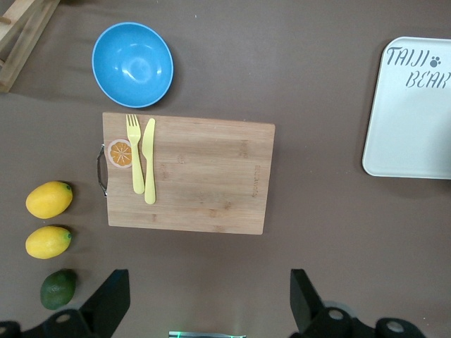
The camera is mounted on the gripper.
Depth estimate for the white plate, please. Reply in plain English.
55.2 centimetres or so.
Could you tell me the width of the orange at column 120, row 148? Reply in plain English.
Somewhere near 4.7 centimetres.
What's the distance from my viewpoint to the orange at column 120, row 148? Reply in plain English.
About 52.5 centimetres from the camera.
